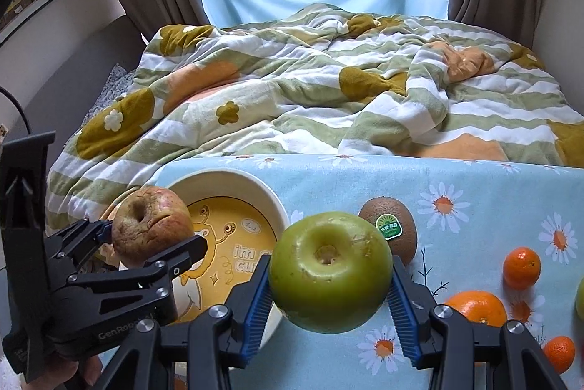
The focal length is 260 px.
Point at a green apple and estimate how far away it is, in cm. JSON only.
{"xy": [331, 263], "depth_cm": 8.8}
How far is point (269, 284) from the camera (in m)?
0.098
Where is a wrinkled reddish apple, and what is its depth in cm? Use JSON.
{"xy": [152, 220], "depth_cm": 14.2}
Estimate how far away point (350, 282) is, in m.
0.081
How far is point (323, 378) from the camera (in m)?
0.164
